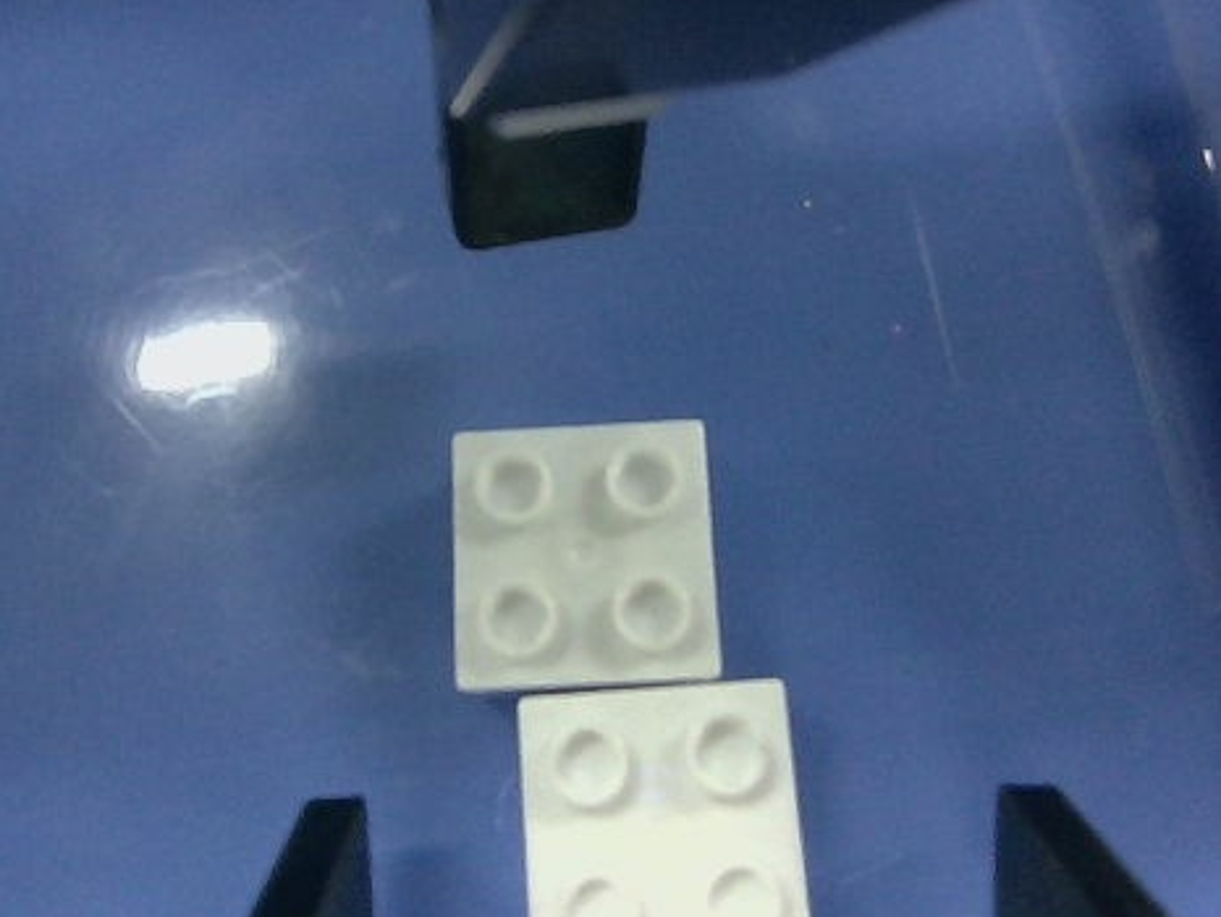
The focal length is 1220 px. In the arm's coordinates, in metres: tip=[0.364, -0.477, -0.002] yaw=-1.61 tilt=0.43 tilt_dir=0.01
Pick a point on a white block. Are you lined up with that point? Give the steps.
White block: pixel (661, 792)
Going straight down, the gripper lands at: (676, 836)
Offset right in the picture ≈ -0.002 m
Offset up in the picture ≈ 0.005 m
Picture right, in the arm's axes = (cos(yaw), sin(yaw)) = (cos(-1.61), sin(-1.61)) = (-0.039, -0.999)
Picture up, in the arm's axes = (-sin(yaw), cos(yaw)) = (0.999, -0.039)
Move = offset right × picture right + offset up × picture up = -0.002 × (-0.039, -0.999) + 0.005 × (0.999, -0.039) = (0.005, 0.002) m
Target = tip + move = (0.364, -0.477) + (0.005, 0.002) = (0.369, -0.475) m
Distance to move = √(0.005² + 0.002²) = 0.005 m
Lined up (within 0.02 m)? 0.005 < 0.02, so yes
